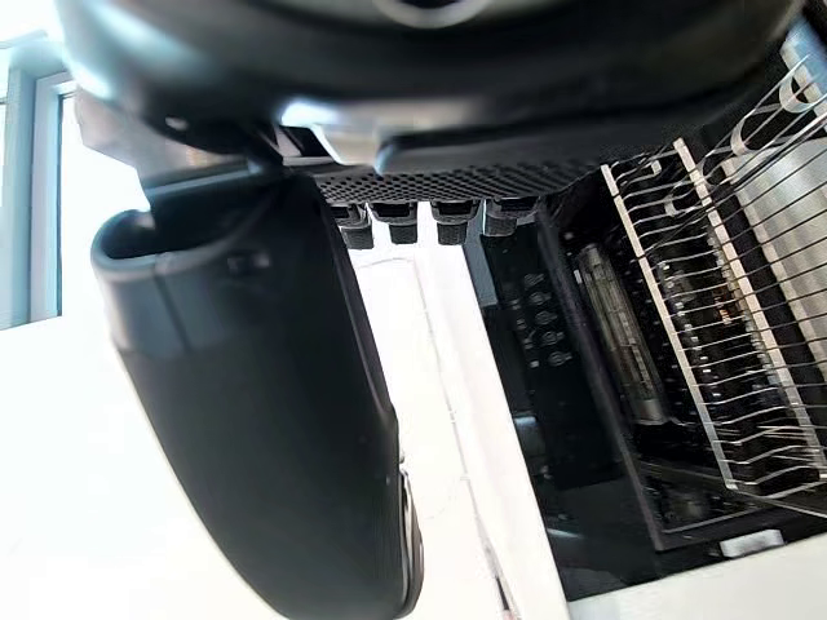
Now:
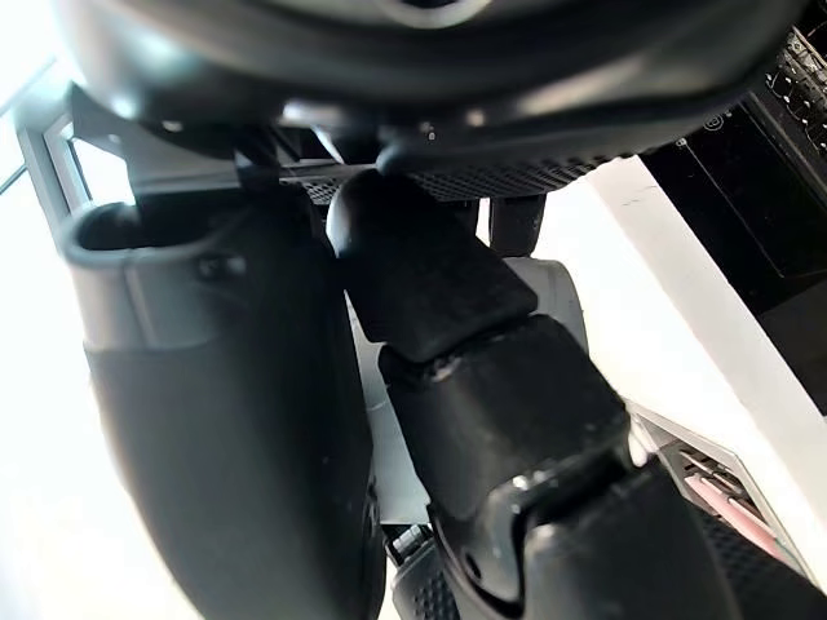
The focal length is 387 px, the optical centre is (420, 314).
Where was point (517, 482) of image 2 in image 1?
out of view
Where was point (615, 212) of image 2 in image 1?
[464, 400]
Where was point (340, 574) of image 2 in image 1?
on the gripper
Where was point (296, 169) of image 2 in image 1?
on the gripper
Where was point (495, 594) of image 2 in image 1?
out of view
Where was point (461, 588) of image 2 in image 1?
out of view
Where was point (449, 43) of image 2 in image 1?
on the gripper
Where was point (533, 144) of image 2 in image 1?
on the gripper
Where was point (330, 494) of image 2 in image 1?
on the gripper
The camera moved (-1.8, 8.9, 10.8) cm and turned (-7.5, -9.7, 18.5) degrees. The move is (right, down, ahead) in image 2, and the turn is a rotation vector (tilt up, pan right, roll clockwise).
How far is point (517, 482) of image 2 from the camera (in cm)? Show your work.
Same point in image 1: out of view, so can't triangulate
Depth ≈ 5.9 cm
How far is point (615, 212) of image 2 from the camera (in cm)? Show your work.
Same point in image 1: (464, 400)
Lens distortion: small
Without the rotation = (464, 400) rotated by (7.5, 9.7, -18.5) degrees = (548, 322)
Disparity in y = 322 − 212 = 110 px
Pixels from centre = 322 − 314 = 8 px
Depth = (focal length × move down − pixels from centre × move ahead) / disparity = (387 × 8.9 − 8 × 10.8) / 110 = (3444.3 − 86.4) / 110 = 3357.9 / 110 = 30.5 cm
